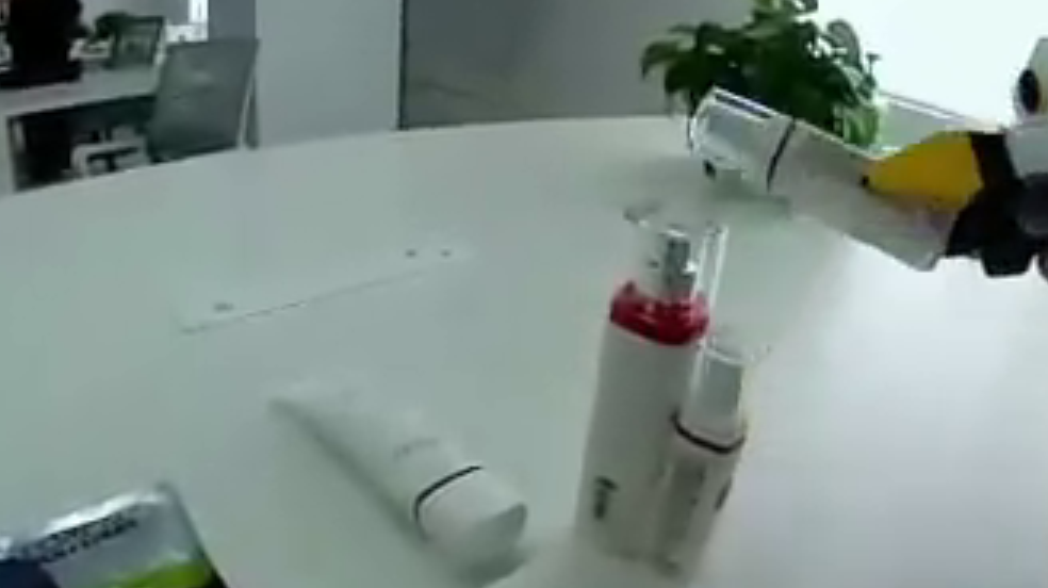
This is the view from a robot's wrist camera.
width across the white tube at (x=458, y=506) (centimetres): 4.5
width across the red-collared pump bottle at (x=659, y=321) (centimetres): 3.7
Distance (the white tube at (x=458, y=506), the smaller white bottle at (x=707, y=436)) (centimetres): 11.7
